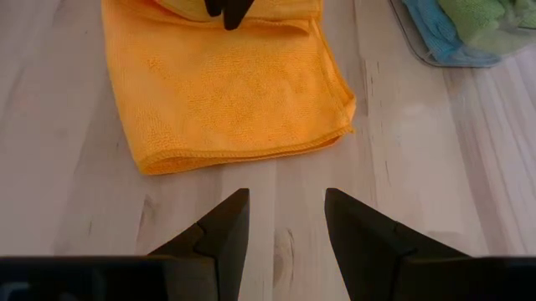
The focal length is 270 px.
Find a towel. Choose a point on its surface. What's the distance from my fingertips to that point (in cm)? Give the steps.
Where the fingertips would meet: at (292, 199), depth ≈ 10.9 cm
Towel: at (227, 93), depth ≈ 22.3 cm
Ahead = object depth - fingertip depth = 22.3 - 10.9 = 11.4 cm
Right of the fingertips ≈ -4.2 cm
Down from the fingertips ≈ -6.7 cm
Straight-line distance = sqrt(ahead^2 + right^2 + down^2) = sqrt(11.4^2 + (-4.2)^2 + (-6.7)^2) = 13.9 cm
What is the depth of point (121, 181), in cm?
18.1
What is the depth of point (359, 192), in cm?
23.0
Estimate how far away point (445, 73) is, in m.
0.320
